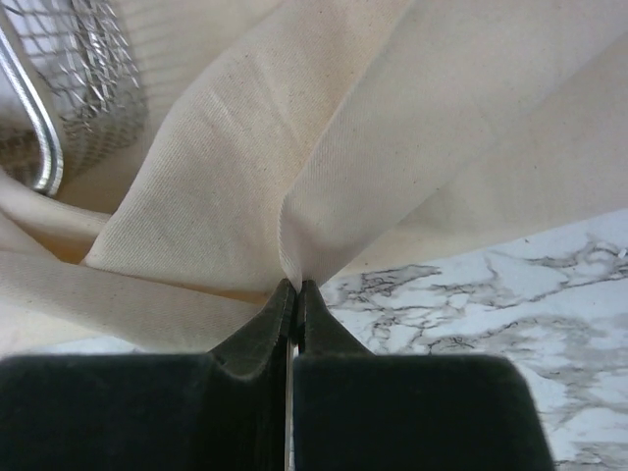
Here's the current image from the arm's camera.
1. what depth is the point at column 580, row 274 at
Close to 0.179 meters.
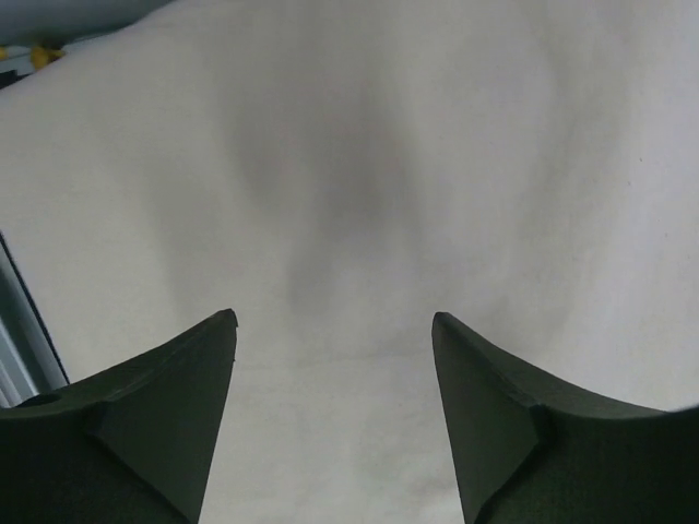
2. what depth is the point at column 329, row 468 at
Close to 0.229 meters.
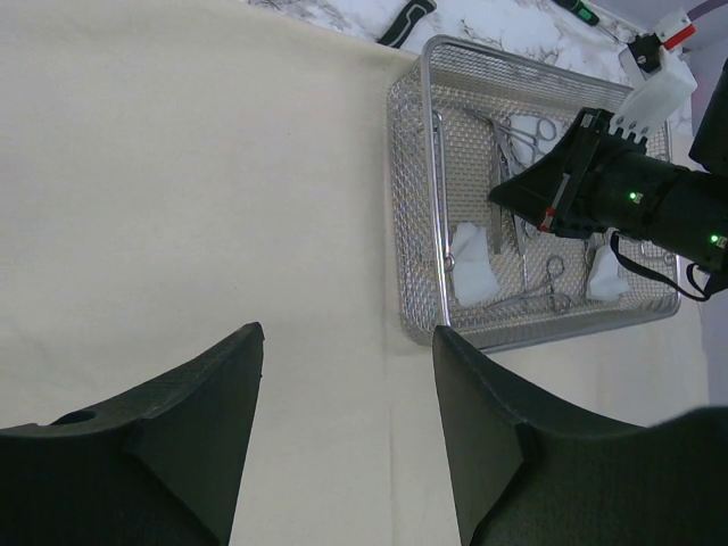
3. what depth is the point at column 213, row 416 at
Close to 0.101 meters.
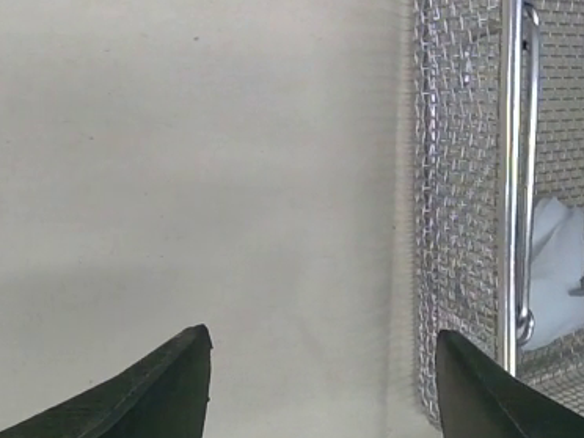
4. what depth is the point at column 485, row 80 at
Close to 0.220 meters.
